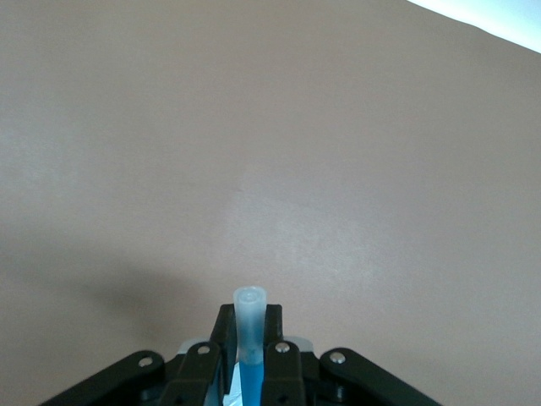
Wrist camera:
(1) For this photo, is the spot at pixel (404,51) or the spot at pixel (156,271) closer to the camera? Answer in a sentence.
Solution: Pretty sure it's the spot at pixel (156,271).
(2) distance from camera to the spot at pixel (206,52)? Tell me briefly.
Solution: Roughly 37.5 cm from the viewpoint.
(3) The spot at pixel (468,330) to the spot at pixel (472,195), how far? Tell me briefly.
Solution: Best guess: 15.5 cm.
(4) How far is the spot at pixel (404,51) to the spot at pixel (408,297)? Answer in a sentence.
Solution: I get 29.9 cm.
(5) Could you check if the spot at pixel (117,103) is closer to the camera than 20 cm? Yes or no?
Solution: No.
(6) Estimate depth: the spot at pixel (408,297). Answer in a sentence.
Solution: I'd estimate 36.0 cm.
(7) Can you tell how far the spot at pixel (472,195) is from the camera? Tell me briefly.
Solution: Estimated at 38.9 cm.
